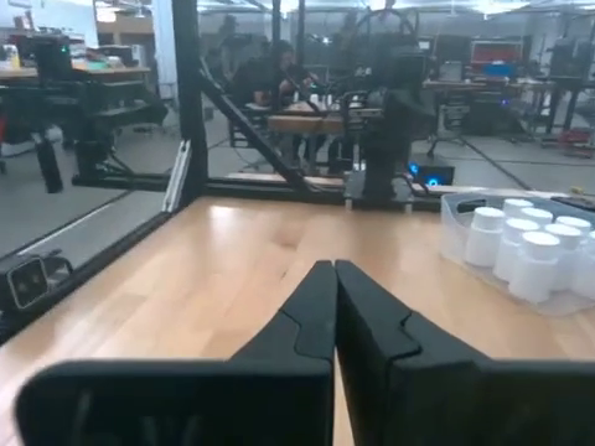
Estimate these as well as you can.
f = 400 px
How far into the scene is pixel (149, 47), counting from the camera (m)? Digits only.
4.430
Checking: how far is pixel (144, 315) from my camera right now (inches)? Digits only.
16.4
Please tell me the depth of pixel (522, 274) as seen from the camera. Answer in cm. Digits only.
45.4
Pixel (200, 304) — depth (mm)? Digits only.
440
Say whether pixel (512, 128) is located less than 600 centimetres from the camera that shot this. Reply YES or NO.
YES
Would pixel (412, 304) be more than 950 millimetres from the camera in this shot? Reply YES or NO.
NO
